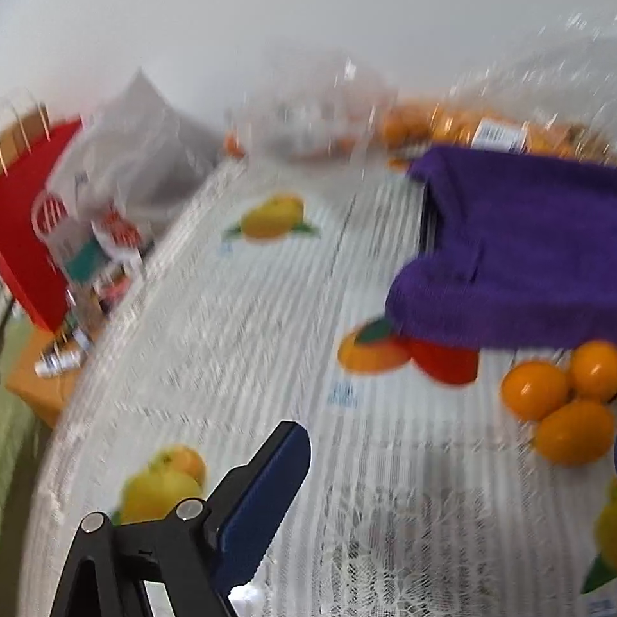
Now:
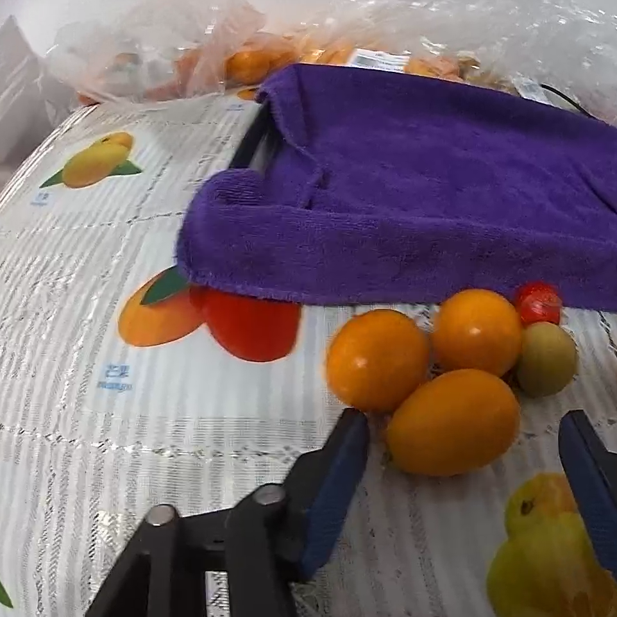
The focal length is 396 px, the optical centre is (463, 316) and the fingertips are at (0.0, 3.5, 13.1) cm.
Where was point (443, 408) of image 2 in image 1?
[576, 418]
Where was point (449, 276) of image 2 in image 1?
[579, 332]
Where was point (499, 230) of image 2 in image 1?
[614, 300]
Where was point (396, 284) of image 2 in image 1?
[543, 337]
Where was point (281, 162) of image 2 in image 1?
[447, 239]
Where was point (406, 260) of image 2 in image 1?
[552, 322]
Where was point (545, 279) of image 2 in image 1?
out of view
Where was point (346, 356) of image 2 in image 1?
[514, 387]
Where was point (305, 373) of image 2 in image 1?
[485, 396]
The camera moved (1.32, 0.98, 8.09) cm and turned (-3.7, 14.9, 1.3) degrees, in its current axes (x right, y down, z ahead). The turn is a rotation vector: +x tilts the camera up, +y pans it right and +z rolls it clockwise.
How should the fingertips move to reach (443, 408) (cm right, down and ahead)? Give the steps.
Match in image 1: (576, 418)
Lens distortion: too large to triangulate
Depth by eye: about 10.8 cm
Right of the camera = (x - centre x) * depth / focal length = (443 - 463) * 10.8 / 396 = -0.5 cm
Down from the camera = (y - centre y) * depth / focal length = (408 - 316) * 10.8 / 396 = 2.5 cm
Offset = (right, down, depth) - fingertips = (-0.5, 2.5, 10.8) - (0.0, 3.5, 13.1) = (-0.5, -1.0, -2.3) cm
Would the fingertips close on that exact spot? maybe
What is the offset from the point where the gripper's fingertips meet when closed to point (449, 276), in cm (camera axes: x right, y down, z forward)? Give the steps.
Match in image 1: (579, 332)
Lens distortion: small
Without the rotation = (579, 332) rotated by (3.7, -14.9, -1.3) degrees = (473, 305)
Parallax in y = 305 - 276 = 29 px
Pixels from centre = 305 - 316 = -11 px
Depth = (focal length * move down - pixels from centre * move ahead) / parallax = (396 * 0.98 - (-11) * 8.09) / 29 = (388.08 - (-88.99)) / 29 = 477.07 / 29 = 16.5 cm
Right of the camera = (x - centre x) * depth / focal length = (449 - 463) * 16.5 / 396 = -0.6 cm
Down from the camera = (y - centre y) * depth / focal length = (276 - 316) * 16.5 / 396 = -1.7 cm
Offset = (right, down, depth) - fingertips = (-0.6, -1.7, 16.5) - (0.0, 3.5, 13.1) = (-0.6, -5.2, 3.4) cm
Would the fingertips close on that exact spot? no
